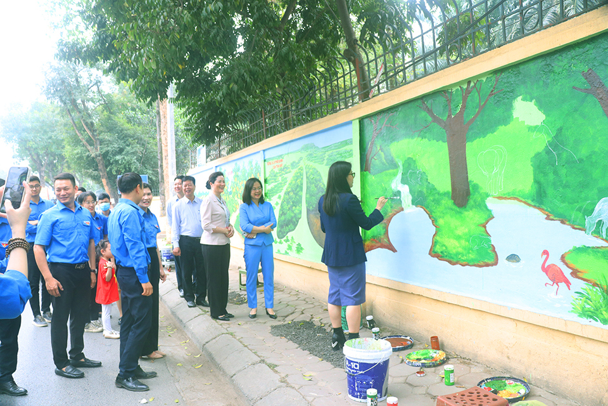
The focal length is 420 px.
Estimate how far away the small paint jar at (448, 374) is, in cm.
335.3
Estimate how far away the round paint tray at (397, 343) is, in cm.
436.7
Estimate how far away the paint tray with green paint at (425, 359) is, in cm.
387.3
